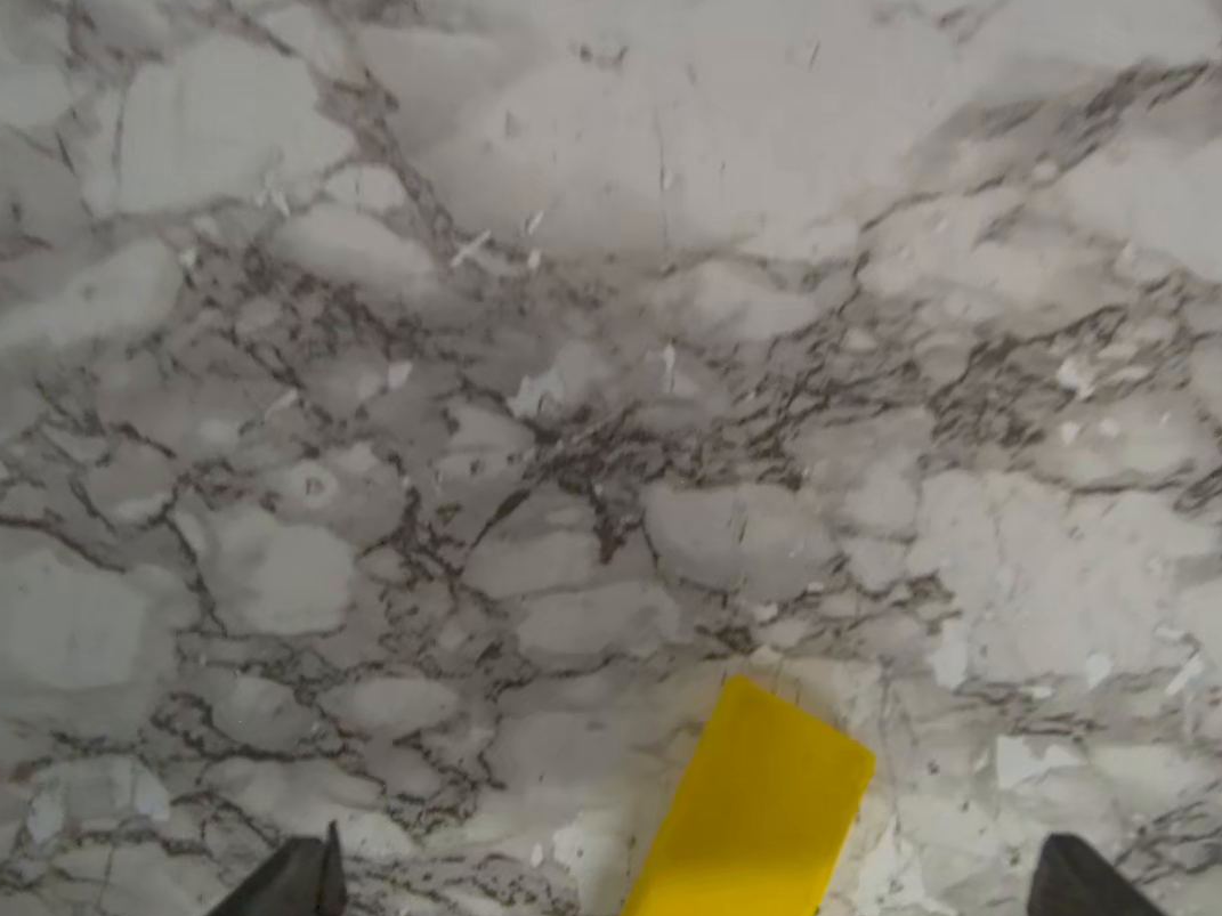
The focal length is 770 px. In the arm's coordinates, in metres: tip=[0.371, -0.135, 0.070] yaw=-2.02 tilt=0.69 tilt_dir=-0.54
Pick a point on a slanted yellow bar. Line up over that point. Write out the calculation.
Slanted yellow bar: at (730, 910)
Where the gripper would land: (647, 771)
Gap right in the picture ≈ 0.015 m
Gap up in the picture ≈ -0.019 m
Picture right, in the arm's axes = (cos(yaw), sin(yaw)) = (cos(-2.02), sin(-2.02)) = (-0.434, -0.901)
Picture up, in the arm's axes = (-sin(yaw), cos(yaw)) = (0.901, -0.434)
Move = gap right · picture right + gap up · picture up = 0.015 · (-0.434, -0.901) + (-0.019) · (0.901, -0.434) = (-0.024, -0.005) m
Goal = tip + move = (0.371, -0.135) + (-0.024, -0.005) = (0.347, -0.140) m
Distance to move = √((-0.024)² + (-0.005)²) = 0.025 m
Lined up already (within 0.02 m)? 0.025 ≥ 0.02, so no
